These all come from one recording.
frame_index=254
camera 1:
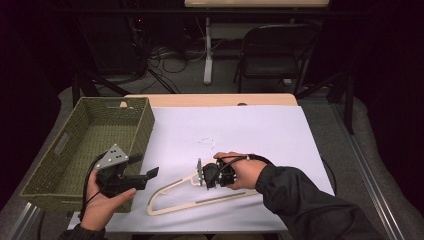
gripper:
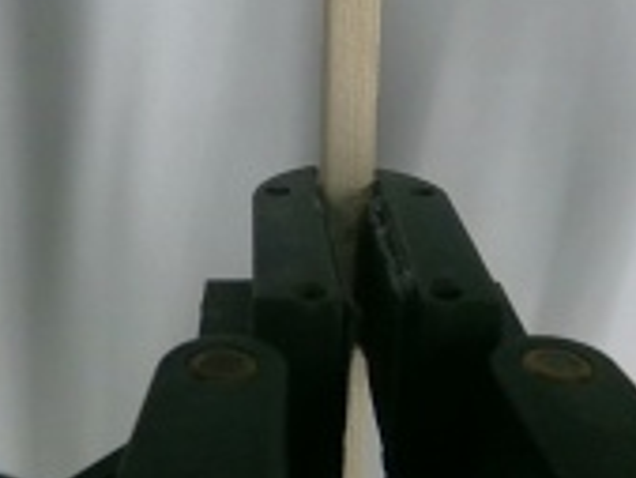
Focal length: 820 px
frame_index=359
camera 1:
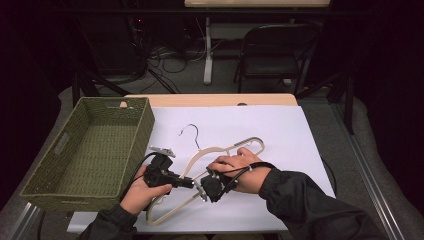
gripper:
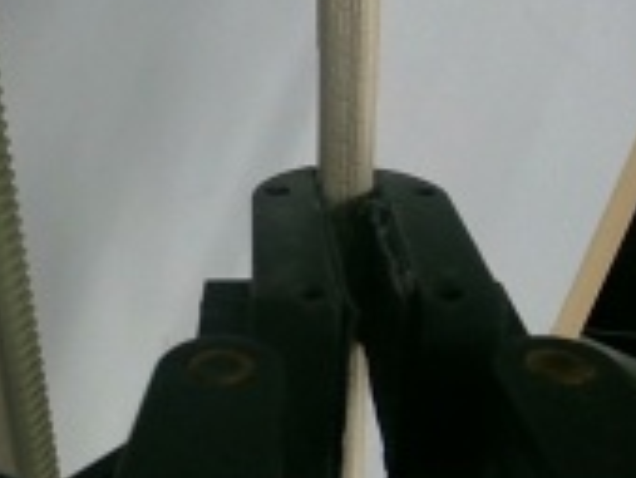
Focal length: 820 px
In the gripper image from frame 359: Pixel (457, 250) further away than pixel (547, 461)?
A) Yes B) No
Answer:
A
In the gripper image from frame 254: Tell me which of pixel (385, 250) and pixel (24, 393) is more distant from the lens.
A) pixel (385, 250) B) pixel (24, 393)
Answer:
B
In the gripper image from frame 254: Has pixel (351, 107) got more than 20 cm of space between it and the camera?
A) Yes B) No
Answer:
B
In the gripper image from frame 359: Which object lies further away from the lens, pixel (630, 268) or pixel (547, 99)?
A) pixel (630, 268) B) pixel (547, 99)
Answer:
A
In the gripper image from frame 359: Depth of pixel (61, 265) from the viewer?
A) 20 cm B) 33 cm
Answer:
A
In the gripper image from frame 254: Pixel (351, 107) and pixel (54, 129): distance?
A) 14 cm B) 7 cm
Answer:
B
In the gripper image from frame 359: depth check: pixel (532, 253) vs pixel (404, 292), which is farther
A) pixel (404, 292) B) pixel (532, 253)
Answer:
B
